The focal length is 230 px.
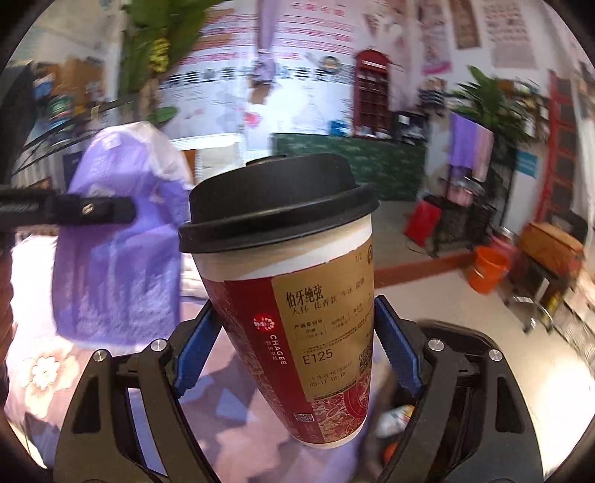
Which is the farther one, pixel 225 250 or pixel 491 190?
pixel 491 190

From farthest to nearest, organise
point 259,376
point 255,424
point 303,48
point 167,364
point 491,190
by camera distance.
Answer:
point 303,48 → point 491,190 → point 255,424 → point 259,376 → point 167,364

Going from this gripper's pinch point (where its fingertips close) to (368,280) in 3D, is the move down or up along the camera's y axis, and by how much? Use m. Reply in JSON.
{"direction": "up", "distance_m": 0.021}

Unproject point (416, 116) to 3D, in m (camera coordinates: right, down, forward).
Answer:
(1.503, -1.598, 2.340)

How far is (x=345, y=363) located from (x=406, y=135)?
3.029 metres

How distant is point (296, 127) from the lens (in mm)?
2490

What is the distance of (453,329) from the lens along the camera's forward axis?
0.322 m

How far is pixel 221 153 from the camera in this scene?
1.732 m

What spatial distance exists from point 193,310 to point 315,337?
12.22 inches

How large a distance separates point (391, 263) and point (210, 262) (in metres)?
1.434

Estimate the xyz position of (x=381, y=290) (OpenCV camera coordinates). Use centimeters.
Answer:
(51.3, 30.8, 134.1)

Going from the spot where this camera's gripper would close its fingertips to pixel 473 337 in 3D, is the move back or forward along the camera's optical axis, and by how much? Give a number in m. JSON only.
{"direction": "forward", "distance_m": 0.172}

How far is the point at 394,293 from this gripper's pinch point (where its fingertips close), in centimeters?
135.8

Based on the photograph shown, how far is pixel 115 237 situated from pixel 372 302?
14.9cm

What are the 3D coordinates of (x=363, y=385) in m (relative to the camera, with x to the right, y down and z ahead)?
(0.035, 0.079, 0.104)

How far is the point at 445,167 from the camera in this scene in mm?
2235

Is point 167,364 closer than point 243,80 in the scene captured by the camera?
Yes

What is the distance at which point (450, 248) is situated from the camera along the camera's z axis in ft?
5.001

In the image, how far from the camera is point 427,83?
2.049 metres

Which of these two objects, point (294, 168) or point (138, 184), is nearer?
point (294, 168)

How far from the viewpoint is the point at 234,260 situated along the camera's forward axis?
6.8cm

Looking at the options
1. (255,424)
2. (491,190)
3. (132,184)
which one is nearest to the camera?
(132,184)

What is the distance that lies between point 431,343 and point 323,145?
240.6 centimetres

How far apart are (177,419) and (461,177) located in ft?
5.507

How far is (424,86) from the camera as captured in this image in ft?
7.002

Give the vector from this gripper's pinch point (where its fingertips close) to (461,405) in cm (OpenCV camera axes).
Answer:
(31.8, 28.7, 14.4)

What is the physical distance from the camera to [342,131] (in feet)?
8.072
